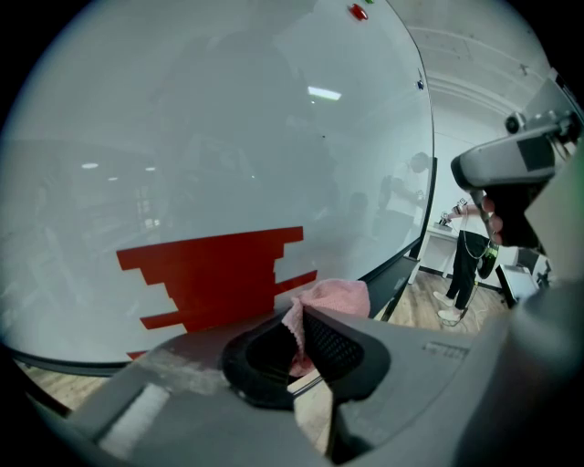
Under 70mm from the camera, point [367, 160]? No.
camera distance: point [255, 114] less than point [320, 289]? Yes.
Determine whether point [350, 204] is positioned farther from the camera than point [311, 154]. Yes.
